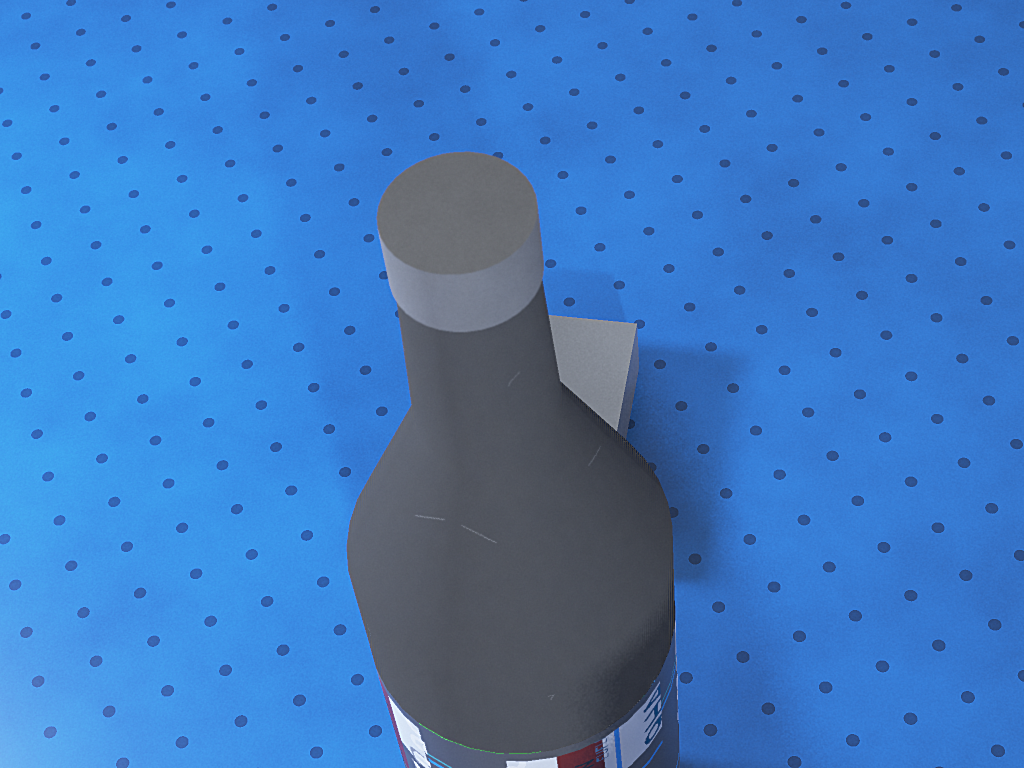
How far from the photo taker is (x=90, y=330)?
743mm

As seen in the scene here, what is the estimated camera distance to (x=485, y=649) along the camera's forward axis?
0.430m

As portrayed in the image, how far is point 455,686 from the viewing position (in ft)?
1.443

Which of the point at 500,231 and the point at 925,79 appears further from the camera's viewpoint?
the point at 925,79

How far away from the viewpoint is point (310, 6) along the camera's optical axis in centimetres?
83.7

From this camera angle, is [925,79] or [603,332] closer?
[603,332]

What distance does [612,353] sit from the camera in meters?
0.684

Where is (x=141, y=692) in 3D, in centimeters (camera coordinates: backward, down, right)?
(-65.1, 10.2, -12.3)

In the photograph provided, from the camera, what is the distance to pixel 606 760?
478 mm

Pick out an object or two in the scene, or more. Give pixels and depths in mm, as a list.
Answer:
- bottle (506, 510): 411 mm

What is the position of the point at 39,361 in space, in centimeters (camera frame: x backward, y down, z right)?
(-73.6, -0.8, -17.7)

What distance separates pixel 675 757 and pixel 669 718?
32 mm

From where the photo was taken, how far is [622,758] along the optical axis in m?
0.484

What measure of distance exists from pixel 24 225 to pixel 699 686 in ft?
1.088

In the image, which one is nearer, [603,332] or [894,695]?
[894,695]

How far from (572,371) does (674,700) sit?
197 mm

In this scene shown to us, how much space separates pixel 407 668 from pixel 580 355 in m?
0.255

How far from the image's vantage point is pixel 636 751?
19.20 inches
